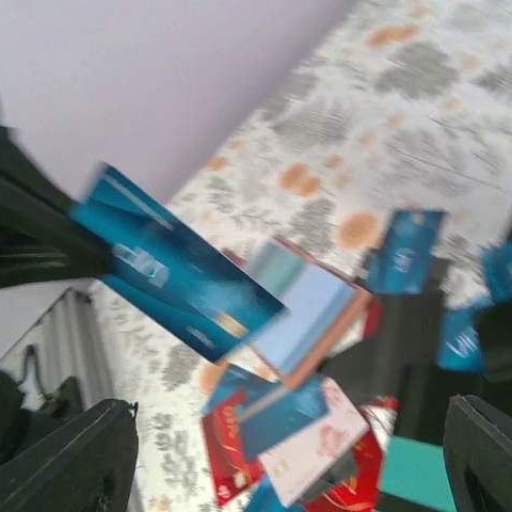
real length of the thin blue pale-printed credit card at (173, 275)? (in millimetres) 83 millimeters
